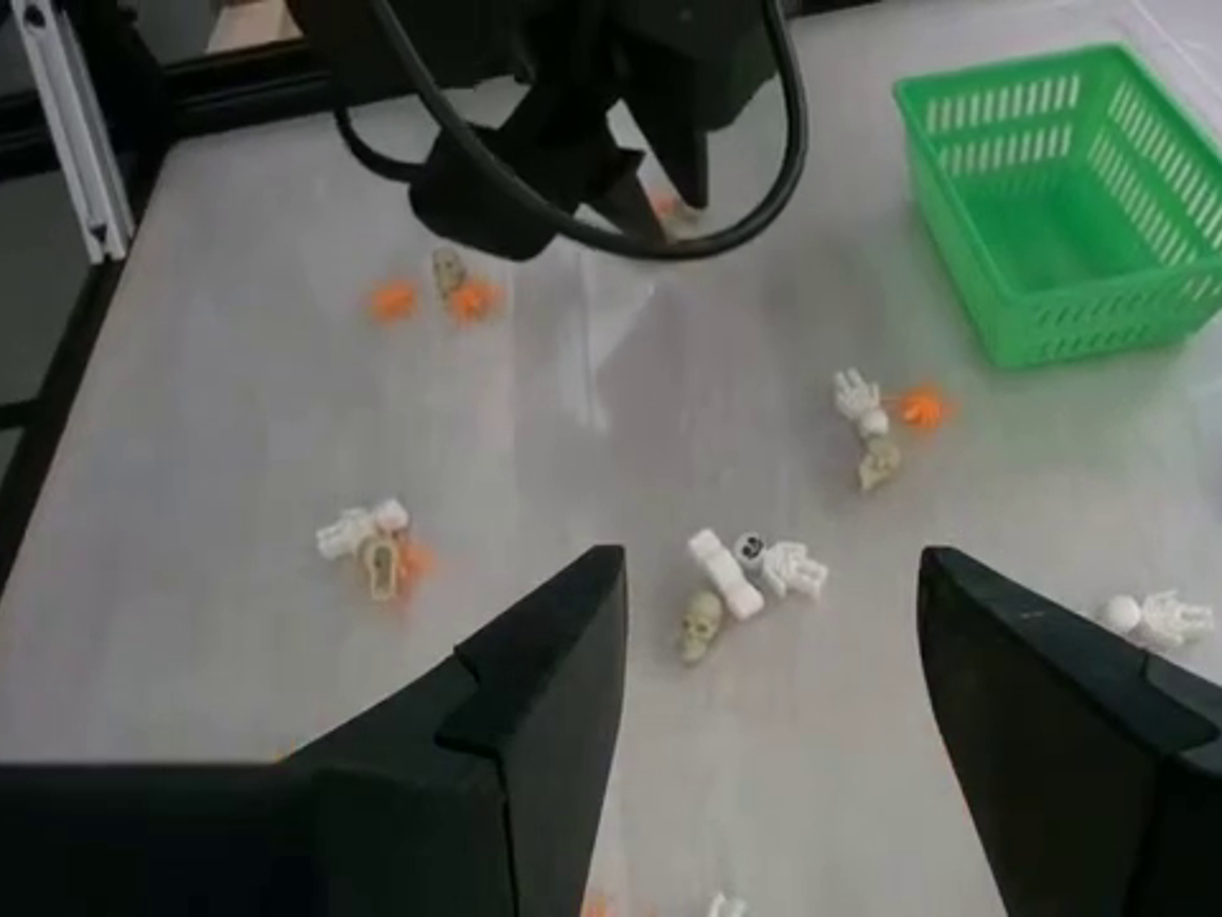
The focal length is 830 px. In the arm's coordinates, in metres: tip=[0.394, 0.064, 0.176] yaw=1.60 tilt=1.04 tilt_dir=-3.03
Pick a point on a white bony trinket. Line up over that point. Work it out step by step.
White bony trinket: at (744, 599)
Spot straight below the gripper: (834, 882)
Gap right in the picture ≈ -0.022 m
Gap up in the picture ≈ 0.089 m
Picture right, in the arm's axes = (cos(yaw), sin(yaw)) = (cos(1.60), sin(1.60)) = (-0.029, 1.000)
Picture up, in the arm's axes = (-sin(yaw), cos(yaw)) = (-1.000, -0.029)
Move = gap right · picture right + gap up · picture up = -0.022 · (-0.029, 1.000) + 0.089 · (-1.000, -0.029) = (-0.088, -0.025) m
Target = tip + move = (0.394, 0.064) + (-0.088, -0.025) = (0.306, 0.039) m
Distance to move = √((-0.088)² + (-0.025)²) = 0.091 m
Lined up before the move (within 0.02 m)? 0.091 ≥ 0.02, so no
